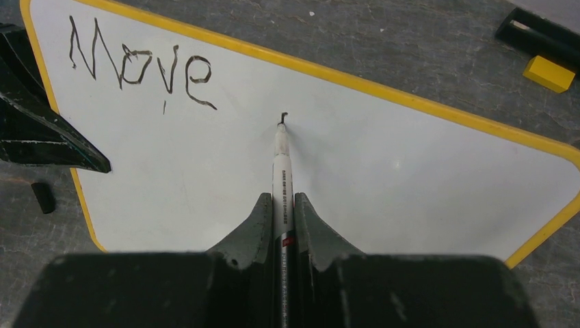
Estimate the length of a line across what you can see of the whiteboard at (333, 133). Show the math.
Real size ≈ 31.7 cm
Opposite edges: (72, 124), (554, 141)
Apparent size = sqrt((554 - 72)^2 + (141 - 124)^2) = 482 px
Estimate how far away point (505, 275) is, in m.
0.033
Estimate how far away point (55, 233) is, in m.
0.364
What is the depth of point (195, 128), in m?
0.202
